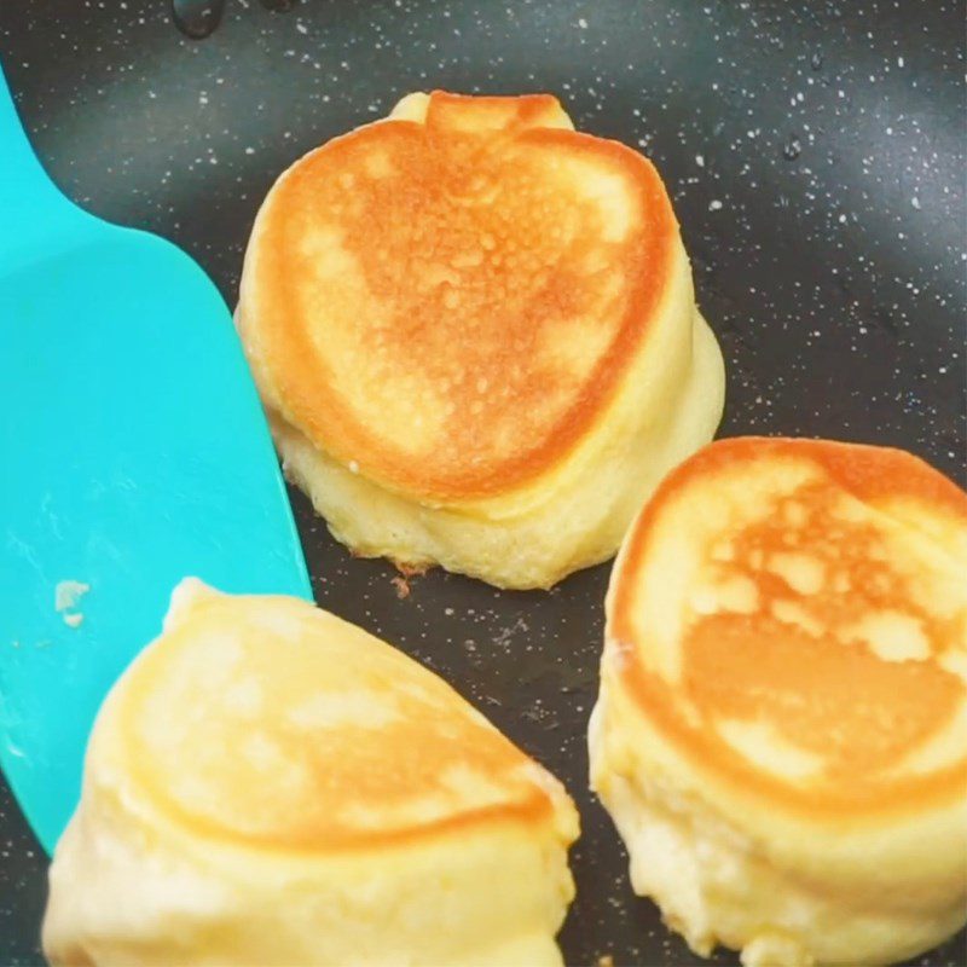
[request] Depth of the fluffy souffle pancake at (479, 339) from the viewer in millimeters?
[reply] 420 millimeters
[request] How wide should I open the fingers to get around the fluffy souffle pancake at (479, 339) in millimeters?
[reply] 90 millimeters
